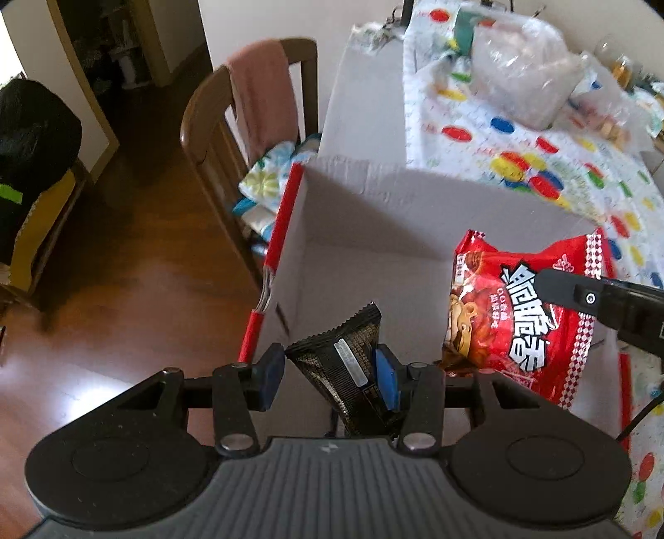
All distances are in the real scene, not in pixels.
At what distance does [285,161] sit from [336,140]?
0.906 ft

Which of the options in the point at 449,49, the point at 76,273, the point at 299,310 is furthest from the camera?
the point at 76,273

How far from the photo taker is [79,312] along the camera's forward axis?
105.1cm

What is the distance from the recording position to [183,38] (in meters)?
1.802

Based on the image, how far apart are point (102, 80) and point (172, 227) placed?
2157 mm

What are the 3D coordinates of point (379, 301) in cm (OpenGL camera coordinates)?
(4.5, -2.3, -28.0)

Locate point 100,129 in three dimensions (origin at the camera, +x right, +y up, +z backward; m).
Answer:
(-1.363, 0.875, -1.324)

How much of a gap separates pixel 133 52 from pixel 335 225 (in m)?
2.811

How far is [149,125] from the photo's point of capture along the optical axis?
161.1cm

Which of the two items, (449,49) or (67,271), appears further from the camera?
(67,271)

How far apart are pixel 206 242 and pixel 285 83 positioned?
0.787 m

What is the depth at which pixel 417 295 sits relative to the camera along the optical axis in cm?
28.3

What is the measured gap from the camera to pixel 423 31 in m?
0.546

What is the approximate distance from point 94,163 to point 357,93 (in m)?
1.720

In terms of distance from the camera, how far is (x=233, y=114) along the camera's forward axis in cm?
54.1

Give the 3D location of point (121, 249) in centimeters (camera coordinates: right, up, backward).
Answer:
(-94.2, 12.2, -118.5)

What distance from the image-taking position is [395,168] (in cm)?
21.4

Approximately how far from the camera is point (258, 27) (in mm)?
710

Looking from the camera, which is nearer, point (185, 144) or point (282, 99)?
point (185, 144)

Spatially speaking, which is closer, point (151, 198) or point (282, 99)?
point (282, 99)

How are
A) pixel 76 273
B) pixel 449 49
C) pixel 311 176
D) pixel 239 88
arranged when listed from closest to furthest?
pixel 311 176
pixel 239 88
pixel 449 49
pixel 76 273

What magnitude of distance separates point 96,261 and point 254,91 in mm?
1169

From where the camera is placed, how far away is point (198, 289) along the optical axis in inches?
43.17
